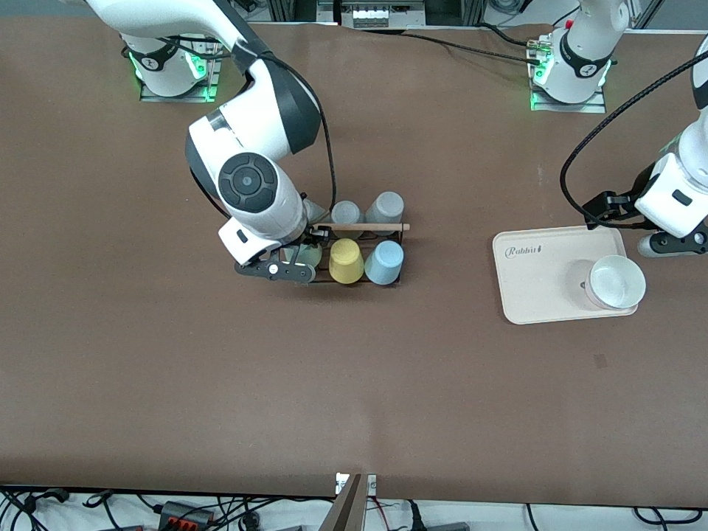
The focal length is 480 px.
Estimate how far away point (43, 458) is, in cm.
98.5
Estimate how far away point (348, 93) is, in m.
1.263
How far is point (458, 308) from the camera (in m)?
1.085
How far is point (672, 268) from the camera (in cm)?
111.6
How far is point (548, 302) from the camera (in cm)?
108.7
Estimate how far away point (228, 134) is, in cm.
58.6
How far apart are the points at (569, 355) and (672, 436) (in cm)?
25.4
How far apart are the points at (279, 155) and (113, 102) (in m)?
0.887
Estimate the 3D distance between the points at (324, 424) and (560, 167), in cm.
83.0
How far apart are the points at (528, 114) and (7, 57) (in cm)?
141.1
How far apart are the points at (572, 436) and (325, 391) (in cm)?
52.1
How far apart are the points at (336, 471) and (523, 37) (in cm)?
118.2
